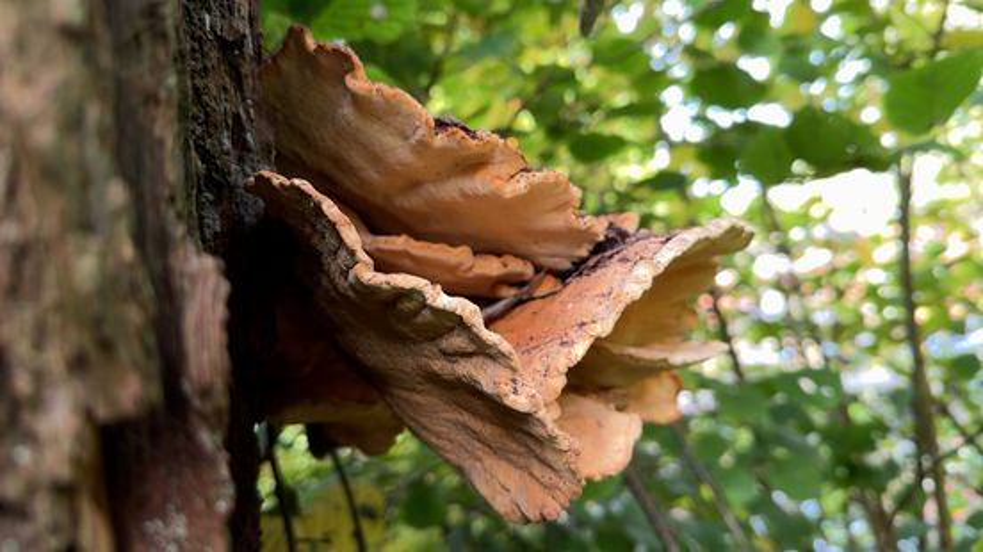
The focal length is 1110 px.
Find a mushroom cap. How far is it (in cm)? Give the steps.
Location: (431, 362)
Opposite edges: (260, 173), (563, 508)
Size in the image = √((563 - 260)² + (508 - 173)²) = 452 px
Real size ≈ 19.4 cm
Depth = focal length · real size / size in the image = 1110 · 19.4 / 452 = 47.6 cm
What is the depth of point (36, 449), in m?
0.340
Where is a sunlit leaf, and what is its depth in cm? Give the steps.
Location: (727, 86)
Opposite edges: (693, 81), (763, 93)
Size in the image = √((763 - 693)² + (93 - 81)²) = 71 px
Real size ≈ 5.0 cm
Depth = focal length · real size / size in the image = 1110 · 5.0 / 71 = 78.2 cm
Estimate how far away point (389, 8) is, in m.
0.677
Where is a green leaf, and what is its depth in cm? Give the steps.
Location: (834, 143)
Opposite edges: (786, 129), (889, 161)
Size in the image = √((889 - 786)² + (161 - 129)²) = 108 px
Real size ≈ 6.9 cm
Depth = focal length · real size / size in the image = 1110 · 6.9 / 108 = 70.9 cm
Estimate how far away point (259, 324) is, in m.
0.535
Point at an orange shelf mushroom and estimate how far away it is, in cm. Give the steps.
Location: (437, 280)
Opposite edges: (262, 81), (661, 422)
Size in the image = √((661 - 262)² + (422 - 81)²) = 525 px
Real size ≈ 24.1 cm
Depth = focal length · real size / size in the image = 1110 · 24.1 / 525 = 51.0 cm
